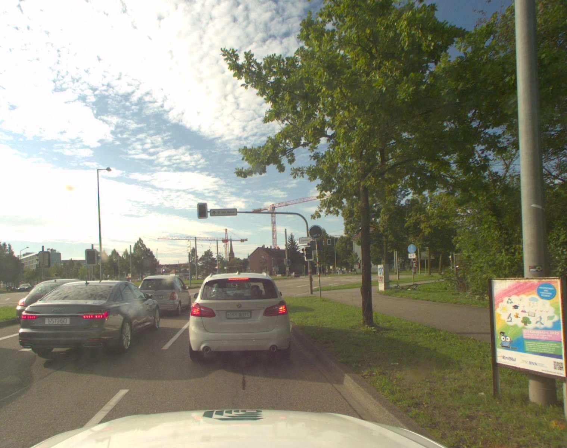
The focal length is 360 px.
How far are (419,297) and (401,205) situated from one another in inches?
700

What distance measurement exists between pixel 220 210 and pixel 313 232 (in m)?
8.12

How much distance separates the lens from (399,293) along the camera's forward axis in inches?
706

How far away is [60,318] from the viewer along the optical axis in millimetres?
5758

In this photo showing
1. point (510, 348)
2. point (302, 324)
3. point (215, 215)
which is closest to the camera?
point (510, 348)

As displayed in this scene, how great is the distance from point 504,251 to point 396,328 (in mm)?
5152

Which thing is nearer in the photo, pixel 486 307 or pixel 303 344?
pixel 486 307

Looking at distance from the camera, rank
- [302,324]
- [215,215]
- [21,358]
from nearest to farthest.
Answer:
1. [21,358]
2. [302,324]
3. [215,215]

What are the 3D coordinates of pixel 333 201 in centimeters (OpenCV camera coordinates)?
(122, -52, 994)

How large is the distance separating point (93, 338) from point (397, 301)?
1237cm

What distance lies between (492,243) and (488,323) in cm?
883

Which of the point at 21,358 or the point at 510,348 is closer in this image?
the point at 510,348

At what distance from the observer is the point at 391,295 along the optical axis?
1849cm

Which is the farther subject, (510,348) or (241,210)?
(241,210)

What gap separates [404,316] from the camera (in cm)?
1044

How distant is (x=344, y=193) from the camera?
34.1 feet

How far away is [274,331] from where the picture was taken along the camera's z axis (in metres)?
5.75

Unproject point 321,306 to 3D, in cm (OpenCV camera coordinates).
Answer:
(134, 306, 1355)

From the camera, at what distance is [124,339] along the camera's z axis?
658cm

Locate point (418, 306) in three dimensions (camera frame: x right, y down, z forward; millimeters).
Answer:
(4476, 2809, 12932)

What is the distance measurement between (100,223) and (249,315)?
23.8 metres

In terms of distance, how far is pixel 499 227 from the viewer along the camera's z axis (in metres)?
11.8

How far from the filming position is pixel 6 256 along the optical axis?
69.8m
